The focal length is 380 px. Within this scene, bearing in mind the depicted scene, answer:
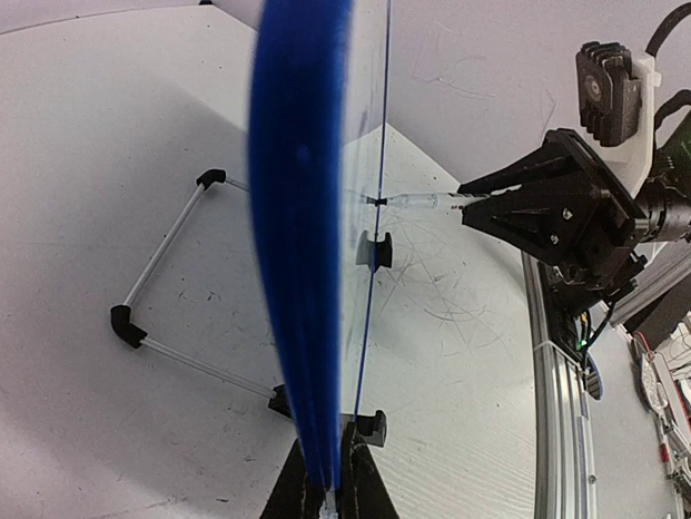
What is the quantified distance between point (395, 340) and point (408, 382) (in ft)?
0.12

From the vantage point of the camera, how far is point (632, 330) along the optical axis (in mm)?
903

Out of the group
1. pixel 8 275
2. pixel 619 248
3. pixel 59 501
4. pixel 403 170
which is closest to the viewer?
pixel 59 501

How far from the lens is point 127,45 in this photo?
0.34 meters

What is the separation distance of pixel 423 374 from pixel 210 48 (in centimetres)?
47.3

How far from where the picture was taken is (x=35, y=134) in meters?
0.21

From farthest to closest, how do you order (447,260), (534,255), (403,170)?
(403,170) > (447,260) > (534,255)

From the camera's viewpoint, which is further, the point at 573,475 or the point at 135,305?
the point at 573,475

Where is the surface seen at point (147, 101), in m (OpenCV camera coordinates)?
(-0.186, -0.149, 0.303)

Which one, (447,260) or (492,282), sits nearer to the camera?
(447,260)

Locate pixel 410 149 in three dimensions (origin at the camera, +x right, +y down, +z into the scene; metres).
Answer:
(0.103, -0.173, 0.579)

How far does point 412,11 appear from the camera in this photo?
0.52 meters

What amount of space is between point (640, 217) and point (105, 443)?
30.3 centimetres

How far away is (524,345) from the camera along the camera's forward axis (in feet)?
1.36

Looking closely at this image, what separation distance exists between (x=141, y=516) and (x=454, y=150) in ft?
2.12

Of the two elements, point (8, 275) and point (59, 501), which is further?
point (8, 275)

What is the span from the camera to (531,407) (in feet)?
1.14

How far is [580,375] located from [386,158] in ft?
1.31

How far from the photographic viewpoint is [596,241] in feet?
0.64

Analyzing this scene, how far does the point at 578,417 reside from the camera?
0.37m

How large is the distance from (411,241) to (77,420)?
34.5cm

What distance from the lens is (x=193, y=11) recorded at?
1.618 feet

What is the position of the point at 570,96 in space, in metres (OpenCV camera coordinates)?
(0.370, -0.264, 0.507)
